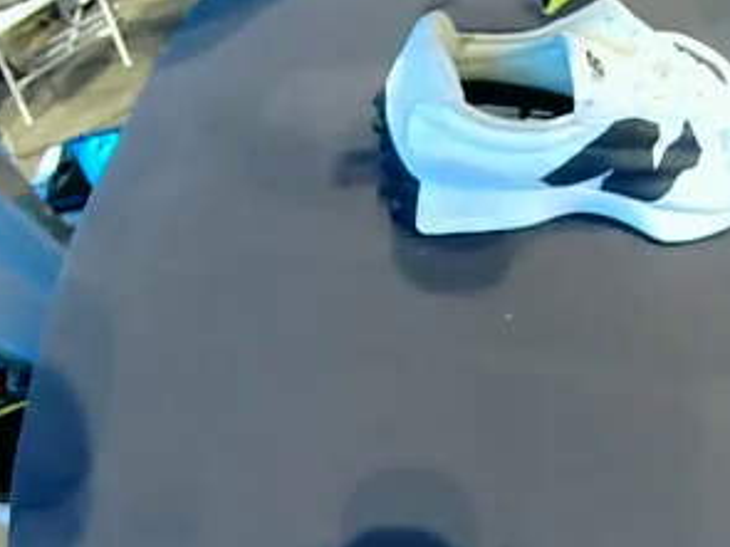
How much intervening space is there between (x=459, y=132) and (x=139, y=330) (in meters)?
0.220

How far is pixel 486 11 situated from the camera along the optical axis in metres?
0.412

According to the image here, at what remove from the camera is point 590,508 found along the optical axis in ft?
0.763

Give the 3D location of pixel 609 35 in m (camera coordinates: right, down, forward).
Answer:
(0.128, -0.140, 0.248)

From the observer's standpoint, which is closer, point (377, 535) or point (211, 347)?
point (377, 535)

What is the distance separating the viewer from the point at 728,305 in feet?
0.899

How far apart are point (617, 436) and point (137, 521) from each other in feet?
0.909

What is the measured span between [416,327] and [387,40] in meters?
0.251

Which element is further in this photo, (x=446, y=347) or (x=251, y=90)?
(x=251, y=90)

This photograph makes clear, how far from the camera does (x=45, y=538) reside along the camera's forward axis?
0.255 metres

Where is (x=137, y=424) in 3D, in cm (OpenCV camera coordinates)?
(-13.8, 8.3, 28.1)

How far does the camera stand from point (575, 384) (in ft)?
0.864

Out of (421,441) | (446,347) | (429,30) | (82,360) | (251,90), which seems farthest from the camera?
(251,90)

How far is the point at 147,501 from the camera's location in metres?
0.260

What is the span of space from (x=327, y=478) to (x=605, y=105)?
0.782 feet

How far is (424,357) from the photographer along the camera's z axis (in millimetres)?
279

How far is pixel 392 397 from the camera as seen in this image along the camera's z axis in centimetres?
27.1

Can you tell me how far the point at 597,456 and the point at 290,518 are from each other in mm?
168

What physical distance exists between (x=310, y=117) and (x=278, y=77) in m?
0.058

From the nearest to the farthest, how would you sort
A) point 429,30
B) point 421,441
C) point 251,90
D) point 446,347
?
point 429,30 → point 421,441 → point 446,347 → point 251,90

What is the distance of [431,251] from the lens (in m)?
0.308

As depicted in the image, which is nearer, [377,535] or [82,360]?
[377,535]

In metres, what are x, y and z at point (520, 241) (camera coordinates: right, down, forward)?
(0.093, -0.021, 0.306)
